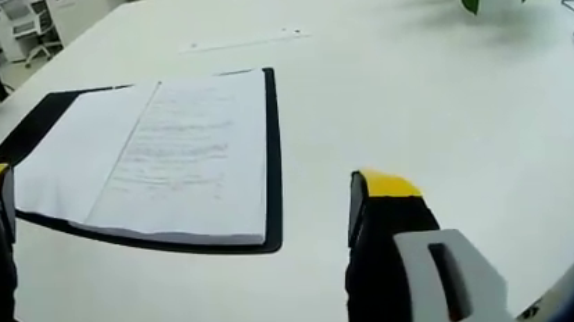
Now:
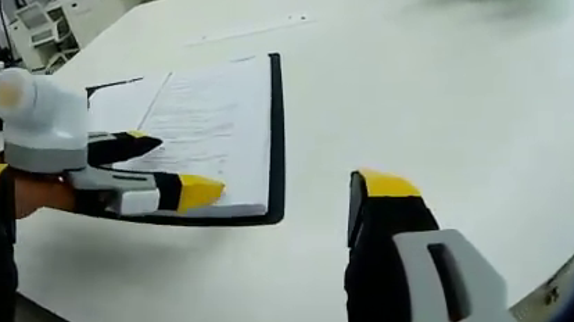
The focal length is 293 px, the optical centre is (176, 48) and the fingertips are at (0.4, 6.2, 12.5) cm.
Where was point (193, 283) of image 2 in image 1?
[186, 309]
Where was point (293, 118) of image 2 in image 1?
[288, 140]
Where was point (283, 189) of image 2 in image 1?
[280, 217]
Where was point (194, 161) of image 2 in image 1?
[189, 184]
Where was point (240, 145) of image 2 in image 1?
[236, 167]
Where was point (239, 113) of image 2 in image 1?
[233, 132]
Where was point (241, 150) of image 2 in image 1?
[237, 174]
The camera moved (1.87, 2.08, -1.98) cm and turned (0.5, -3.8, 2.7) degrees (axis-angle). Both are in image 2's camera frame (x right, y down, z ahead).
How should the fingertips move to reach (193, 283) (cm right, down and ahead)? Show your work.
Same point in image 1: (186, 309)
Lens distortion: too large to triangulate
Depth ≈ 18.1 cm
Right of the camera ≈ 1.3 cm
Down from the camera ≈ 19.0 cm
Offset = (right, down, depth) - fingertips = (1.3, 19.0, 18.1) - (0.4, 6.2, 12.5) = (0.9, 12.8, 5.6) cm
Would the fingertips close on that exact spot? no
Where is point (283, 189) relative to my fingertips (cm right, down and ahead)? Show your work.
Same point in image 1: (280, 217)
Lens distortion: too large to triangulate
Depth ≈ 24.0 cm
Right of the camera ≈ 10.0 cm
Down from the camera ≈ 13.2 cm
Offset = (right, down, depth) - fingertips = (10.0, 13.2, 24.0) - (0.4, 6.2, 12.5) = (9.6, 7.0, 11.5) cm
Would the fingertips close on that exact spot? no
